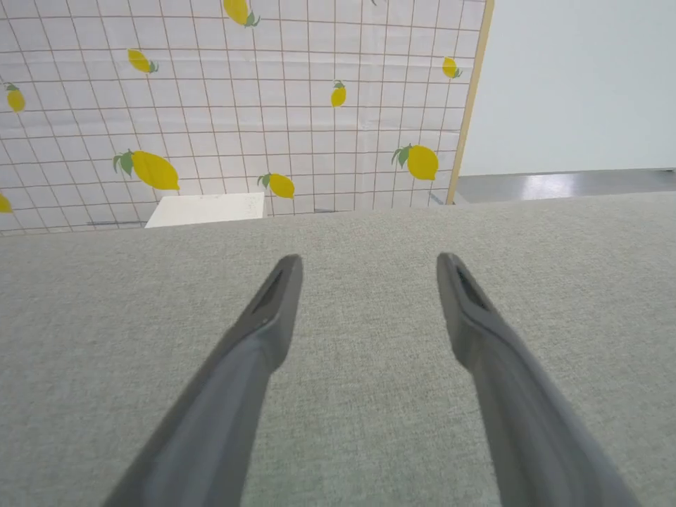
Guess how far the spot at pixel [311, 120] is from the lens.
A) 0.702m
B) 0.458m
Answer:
A
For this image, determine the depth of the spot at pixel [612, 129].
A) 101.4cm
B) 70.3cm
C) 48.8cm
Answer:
A
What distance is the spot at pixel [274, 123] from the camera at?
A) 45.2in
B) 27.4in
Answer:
B
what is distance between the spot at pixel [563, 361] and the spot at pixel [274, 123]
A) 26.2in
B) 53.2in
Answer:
A
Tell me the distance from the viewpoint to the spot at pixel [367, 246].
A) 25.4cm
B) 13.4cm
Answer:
A
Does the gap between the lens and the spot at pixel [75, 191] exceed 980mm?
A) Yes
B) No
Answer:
B
